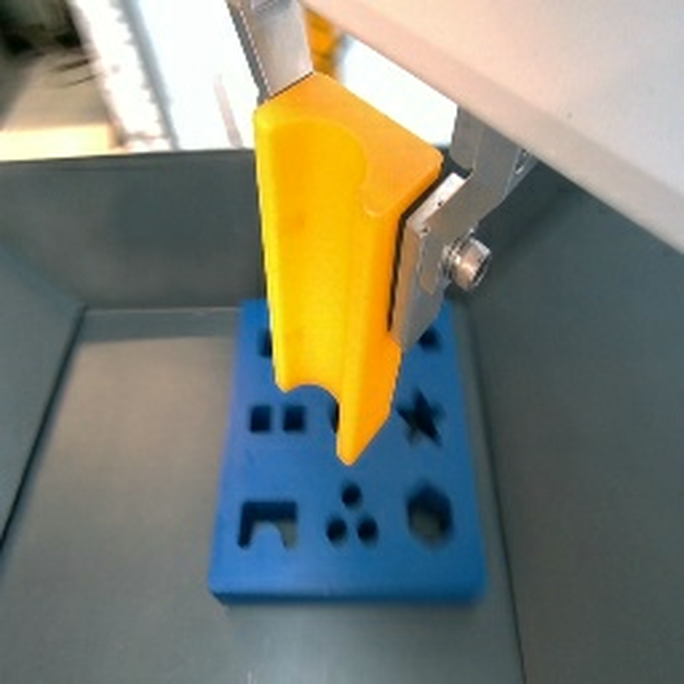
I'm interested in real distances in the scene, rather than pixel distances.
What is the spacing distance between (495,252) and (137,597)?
0.460 metres

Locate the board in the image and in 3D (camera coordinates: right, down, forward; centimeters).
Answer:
[452,567], at (9.7, 13.9, 34.0)

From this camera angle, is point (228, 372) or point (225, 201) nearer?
point (225, 201)

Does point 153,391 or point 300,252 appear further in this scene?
point 153,391

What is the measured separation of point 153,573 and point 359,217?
0.388 m

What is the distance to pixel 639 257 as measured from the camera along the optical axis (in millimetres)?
363

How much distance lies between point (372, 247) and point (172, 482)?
39.2 cm

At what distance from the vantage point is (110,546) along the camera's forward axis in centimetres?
40.7

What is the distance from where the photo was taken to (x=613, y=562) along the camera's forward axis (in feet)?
1.036

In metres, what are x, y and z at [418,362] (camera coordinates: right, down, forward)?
(0.086, 0.015, 0.427)

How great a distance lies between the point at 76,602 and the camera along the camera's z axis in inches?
15.19

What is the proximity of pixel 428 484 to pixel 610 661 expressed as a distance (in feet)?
0.516

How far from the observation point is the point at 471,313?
0.506 metres

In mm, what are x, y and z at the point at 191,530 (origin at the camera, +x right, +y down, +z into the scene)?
(-142, 140, 411)

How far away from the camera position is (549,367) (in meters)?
0.403

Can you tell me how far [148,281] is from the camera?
506mm

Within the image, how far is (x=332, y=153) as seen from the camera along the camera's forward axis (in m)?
0.123

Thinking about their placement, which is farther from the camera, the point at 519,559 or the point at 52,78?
the point at 52,78
